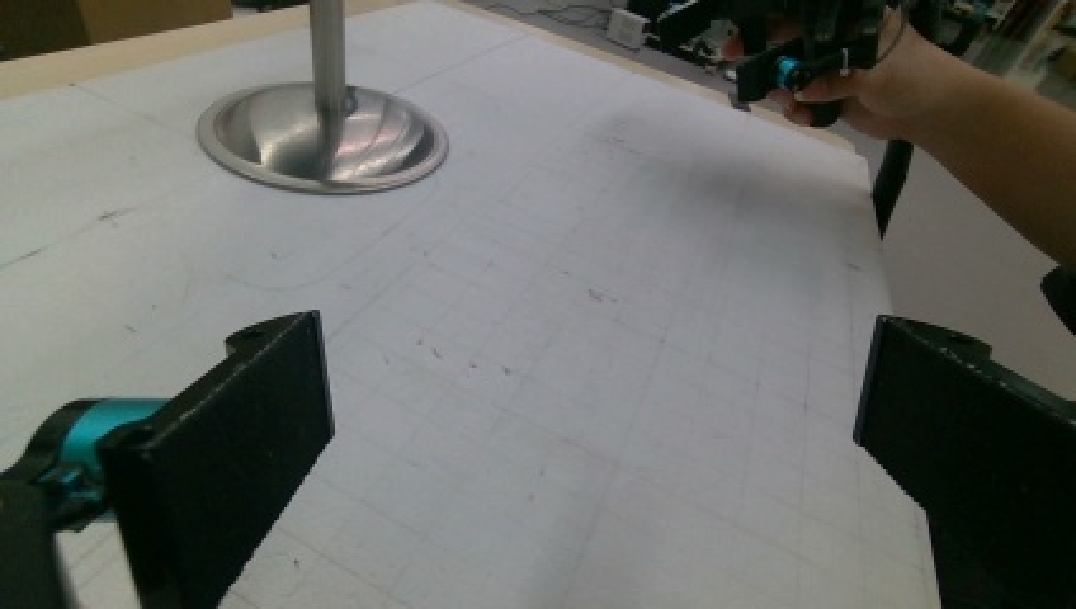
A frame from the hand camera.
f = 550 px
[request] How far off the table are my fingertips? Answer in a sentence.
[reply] The tool tip's height over the table is 9.8 cm.
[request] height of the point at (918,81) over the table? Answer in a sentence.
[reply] Measured up from the table, the point at (918,81) is at 10.4 cm.
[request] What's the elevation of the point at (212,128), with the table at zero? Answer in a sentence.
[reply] Measured up from the table, the point at (212,128) is at 0.0 cm.
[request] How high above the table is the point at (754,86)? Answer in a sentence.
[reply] The point at (754,86) is 9.1 cm above the table.
